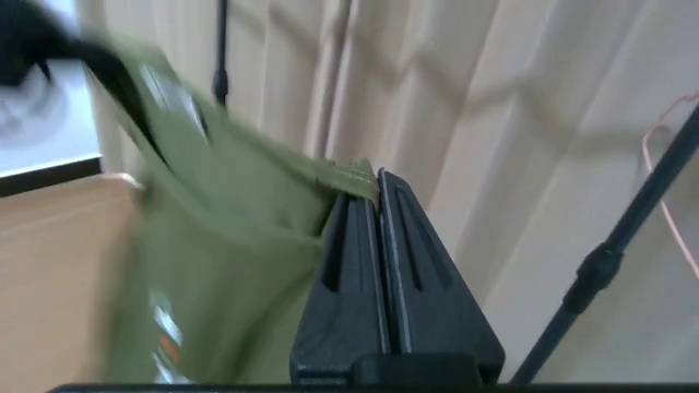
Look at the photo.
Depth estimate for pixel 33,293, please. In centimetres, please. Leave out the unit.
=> 118.1
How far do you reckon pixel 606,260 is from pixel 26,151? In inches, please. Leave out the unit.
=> 85.0
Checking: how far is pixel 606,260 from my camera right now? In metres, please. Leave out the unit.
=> 0.389
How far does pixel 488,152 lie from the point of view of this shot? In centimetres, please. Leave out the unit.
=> 63.7
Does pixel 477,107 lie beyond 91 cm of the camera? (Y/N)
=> N
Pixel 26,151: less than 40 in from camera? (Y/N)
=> N
